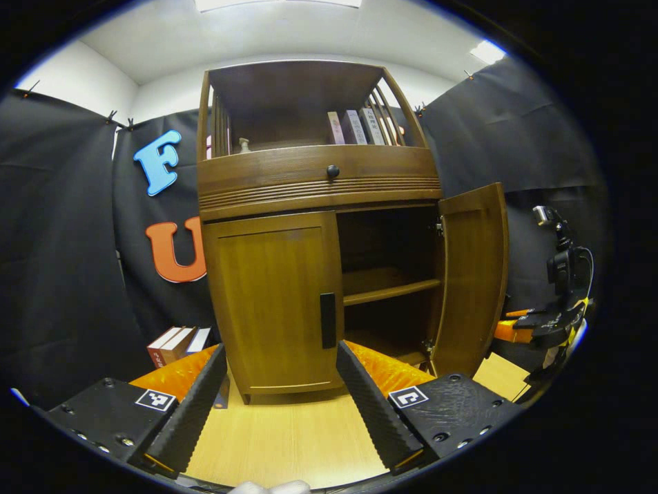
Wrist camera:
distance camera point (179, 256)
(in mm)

745 millimeters

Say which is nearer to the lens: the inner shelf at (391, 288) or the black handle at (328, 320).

the black handle

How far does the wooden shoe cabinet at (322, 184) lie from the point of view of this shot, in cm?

42.2 centimeters

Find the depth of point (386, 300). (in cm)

81.3 centimeters

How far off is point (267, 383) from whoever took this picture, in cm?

44.1 centimeters

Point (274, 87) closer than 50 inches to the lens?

yes

